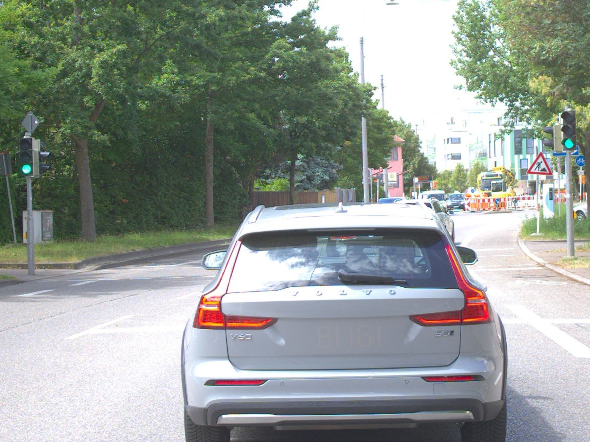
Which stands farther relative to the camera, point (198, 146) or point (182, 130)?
point (198, 146)

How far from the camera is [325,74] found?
49.3 meters

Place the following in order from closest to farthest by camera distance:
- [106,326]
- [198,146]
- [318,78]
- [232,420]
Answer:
[232,420], [106,326], [318,78], [198,146]

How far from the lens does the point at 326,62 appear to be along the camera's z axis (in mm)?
48551

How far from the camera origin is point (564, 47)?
22564 millimetres

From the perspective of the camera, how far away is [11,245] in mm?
36121

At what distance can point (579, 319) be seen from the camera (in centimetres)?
1558

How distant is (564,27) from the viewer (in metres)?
23.7

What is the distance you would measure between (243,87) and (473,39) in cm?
998

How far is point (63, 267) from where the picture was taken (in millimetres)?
32350

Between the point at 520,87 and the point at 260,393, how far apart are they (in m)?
33.8

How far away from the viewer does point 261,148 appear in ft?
194

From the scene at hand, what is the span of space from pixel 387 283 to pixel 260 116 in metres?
44.6

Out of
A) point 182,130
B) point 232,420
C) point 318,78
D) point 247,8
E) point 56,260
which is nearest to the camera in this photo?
point 232,420

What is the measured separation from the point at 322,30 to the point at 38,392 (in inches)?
1594

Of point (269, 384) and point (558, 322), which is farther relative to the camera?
point (558, 322)

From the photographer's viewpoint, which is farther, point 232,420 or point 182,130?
point 182,130

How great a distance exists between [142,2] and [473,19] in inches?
443

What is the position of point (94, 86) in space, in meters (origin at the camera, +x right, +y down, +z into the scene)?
(-5.49, -3.67, 34.59)

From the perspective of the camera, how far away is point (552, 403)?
30.3 ft

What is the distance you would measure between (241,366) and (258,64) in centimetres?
4112

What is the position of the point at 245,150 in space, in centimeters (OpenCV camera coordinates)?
(-210, -300, 5387)

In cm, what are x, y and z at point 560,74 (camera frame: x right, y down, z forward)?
(565, -309, 2682)
